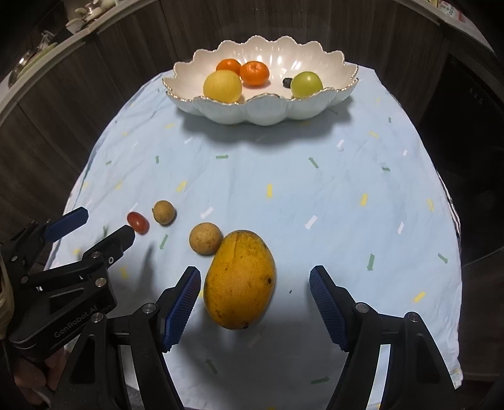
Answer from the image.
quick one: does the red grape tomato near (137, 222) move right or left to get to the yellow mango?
Right
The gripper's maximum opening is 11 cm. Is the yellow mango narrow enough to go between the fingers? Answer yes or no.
Yes
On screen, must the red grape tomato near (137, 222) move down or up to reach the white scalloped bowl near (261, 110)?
Up
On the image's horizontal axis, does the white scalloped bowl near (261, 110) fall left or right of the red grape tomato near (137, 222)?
Right
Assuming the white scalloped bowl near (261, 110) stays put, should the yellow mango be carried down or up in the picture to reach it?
Up
